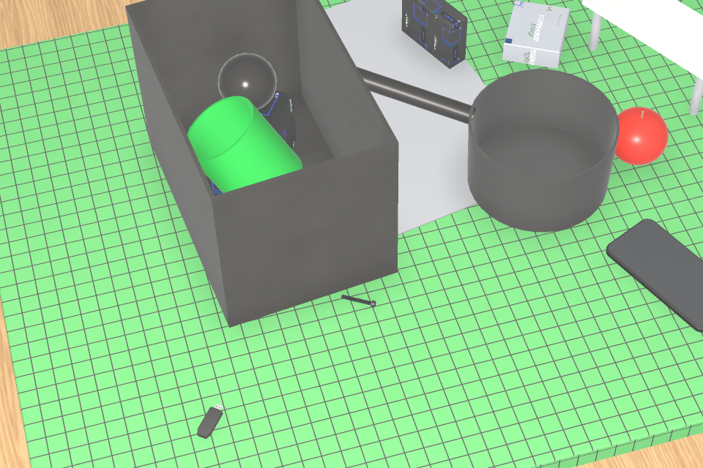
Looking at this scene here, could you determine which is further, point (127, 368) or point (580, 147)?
point (580, 147)

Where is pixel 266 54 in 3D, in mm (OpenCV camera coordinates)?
(-101, -213, 1842)

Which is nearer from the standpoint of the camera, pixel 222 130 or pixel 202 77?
pixel 222 130

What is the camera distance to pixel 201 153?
5.517 feet

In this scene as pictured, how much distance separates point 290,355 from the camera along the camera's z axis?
5.529ft

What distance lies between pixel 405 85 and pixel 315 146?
5.92 inches

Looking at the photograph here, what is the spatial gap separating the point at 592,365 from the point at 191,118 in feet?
1.87

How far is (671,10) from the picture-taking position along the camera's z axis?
190.1cm

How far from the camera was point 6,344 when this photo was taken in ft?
8.07

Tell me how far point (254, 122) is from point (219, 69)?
0.23 metres

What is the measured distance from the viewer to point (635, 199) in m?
1.81

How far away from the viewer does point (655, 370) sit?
166.5 cm

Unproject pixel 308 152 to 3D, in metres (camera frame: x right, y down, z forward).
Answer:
(-0.051, -0.098, 1.860)

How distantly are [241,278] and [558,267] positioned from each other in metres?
0.36

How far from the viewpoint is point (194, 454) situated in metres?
1.61

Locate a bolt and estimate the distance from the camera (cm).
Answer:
[359,300], 172.2 cm

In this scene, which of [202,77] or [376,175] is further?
[202,77]

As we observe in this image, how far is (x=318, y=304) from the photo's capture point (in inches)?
67.99

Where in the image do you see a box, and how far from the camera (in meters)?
[536, 34], 1.942 meters
